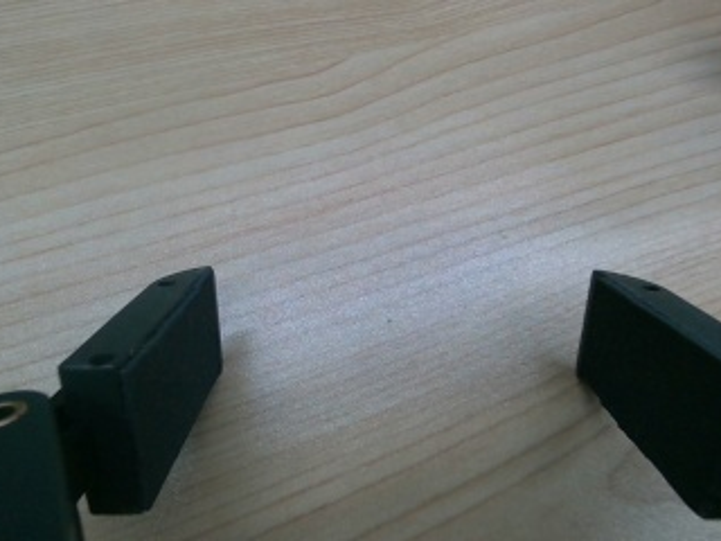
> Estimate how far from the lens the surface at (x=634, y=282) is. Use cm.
About 8.4 cm.
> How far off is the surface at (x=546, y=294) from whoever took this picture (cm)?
About 11.3 cm.
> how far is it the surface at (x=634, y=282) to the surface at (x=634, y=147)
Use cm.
About 6.8 cm.
